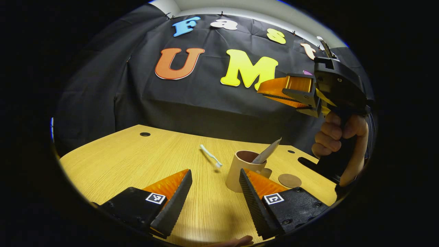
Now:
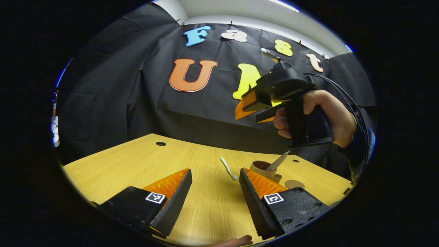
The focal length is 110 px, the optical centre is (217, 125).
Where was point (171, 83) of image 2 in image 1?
[156, 72]
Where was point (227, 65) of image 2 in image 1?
[215, 51]
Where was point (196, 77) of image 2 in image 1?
[182, 64]
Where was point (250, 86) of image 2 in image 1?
[240, 71]
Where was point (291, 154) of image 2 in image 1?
[285, 144]
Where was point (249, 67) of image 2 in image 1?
[238, 53]
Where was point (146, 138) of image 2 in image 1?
[133, 129]
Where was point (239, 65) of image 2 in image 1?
[228, 51]
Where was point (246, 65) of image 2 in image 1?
[235, 51]
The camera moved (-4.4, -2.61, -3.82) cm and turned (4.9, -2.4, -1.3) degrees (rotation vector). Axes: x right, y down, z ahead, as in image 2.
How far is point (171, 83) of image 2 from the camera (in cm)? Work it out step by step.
Match in image 1: (156, 72)
Lens distortion: too large to triangulate
Depth by eye ≈ 59.8 cm
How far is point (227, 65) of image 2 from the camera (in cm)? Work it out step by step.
Match in image 1: (215, 51)
Lens distortion: too large to triangulate
Depth by eye ≈ 61.7 cm
